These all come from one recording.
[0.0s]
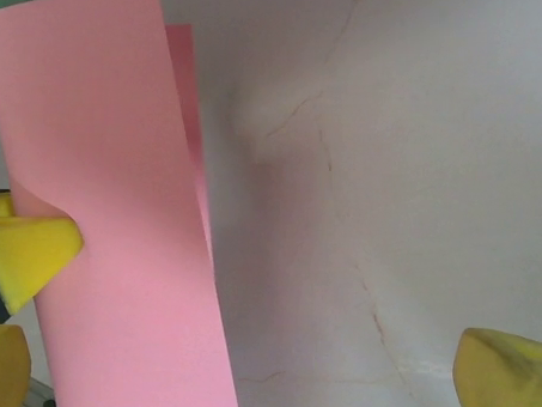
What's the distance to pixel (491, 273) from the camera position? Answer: I'd say 181 millimeters.
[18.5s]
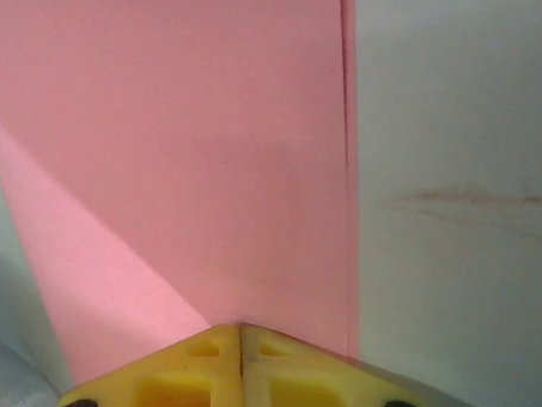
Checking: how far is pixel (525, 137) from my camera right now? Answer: I'd say 53 millimeters.
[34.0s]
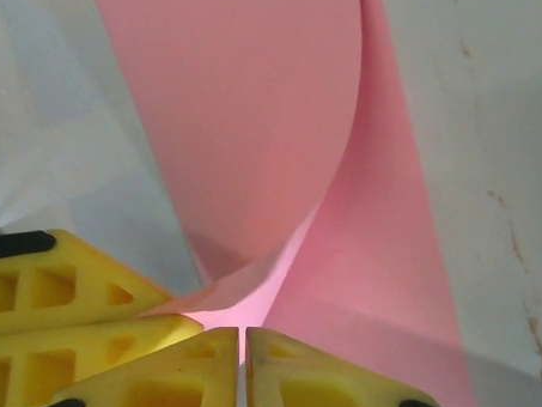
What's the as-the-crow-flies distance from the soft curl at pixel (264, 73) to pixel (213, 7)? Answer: The distance is about 21 millimeters.
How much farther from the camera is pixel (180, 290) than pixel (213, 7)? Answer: 89 millimeters, approximately.
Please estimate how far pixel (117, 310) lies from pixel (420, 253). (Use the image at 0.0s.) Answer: Best guess: 128 millimeters.
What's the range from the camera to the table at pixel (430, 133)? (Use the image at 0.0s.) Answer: It's roughly 189 millimeters from the lens.
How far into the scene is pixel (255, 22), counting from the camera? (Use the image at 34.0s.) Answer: I'd estimate 103 millimeters.
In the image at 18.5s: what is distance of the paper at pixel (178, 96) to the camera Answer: Roughly 76 millimeters from the viewpoint.
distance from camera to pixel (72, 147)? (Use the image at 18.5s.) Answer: 99 millimeters.
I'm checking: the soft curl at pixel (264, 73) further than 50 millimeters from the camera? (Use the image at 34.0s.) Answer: Yep
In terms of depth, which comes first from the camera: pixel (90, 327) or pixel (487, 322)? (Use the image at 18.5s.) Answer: Pixel (487, 322) sits closer.
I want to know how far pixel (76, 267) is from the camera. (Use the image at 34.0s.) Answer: 107 millimeters from the camera.
